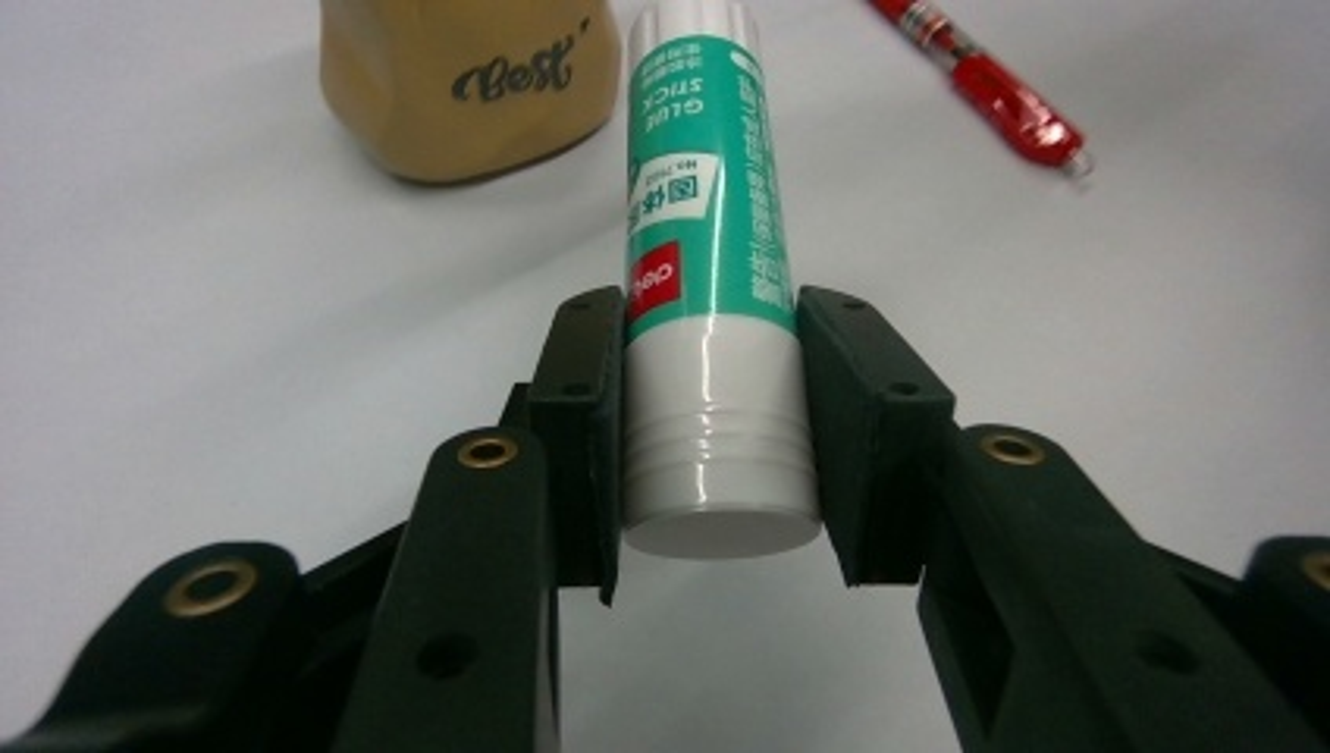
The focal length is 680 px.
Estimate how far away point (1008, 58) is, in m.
0.25
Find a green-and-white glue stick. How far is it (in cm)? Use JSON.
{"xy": [691, 236], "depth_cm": 8.7}
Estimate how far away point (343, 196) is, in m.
0.19
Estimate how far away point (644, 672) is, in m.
0.13
